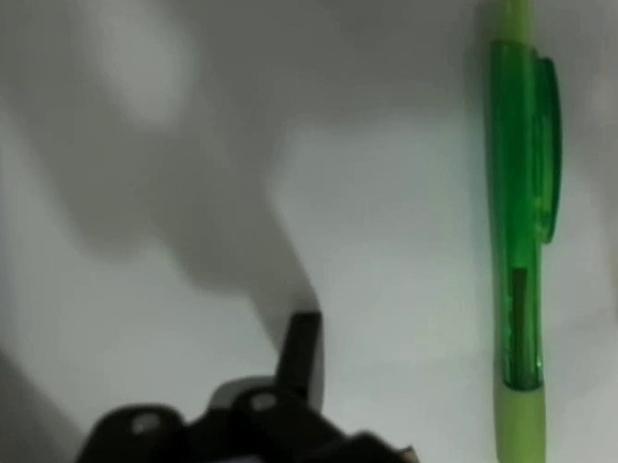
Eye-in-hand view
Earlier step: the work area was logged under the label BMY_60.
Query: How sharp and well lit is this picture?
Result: Rather soft and dim, with shadows
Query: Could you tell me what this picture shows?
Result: A green pen with a clip lies on a pale, shadowed surface, with part of a black gripper at the bottom edge.
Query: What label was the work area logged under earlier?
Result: BMY_60
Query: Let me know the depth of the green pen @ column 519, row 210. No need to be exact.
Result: 150 millimetres
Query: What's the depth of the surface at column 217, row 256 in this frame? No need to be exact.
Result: 156 millimetres
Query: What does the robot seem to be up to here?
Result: It seems to be reaching over a pale surface, perhaps to pick up the item lying there.
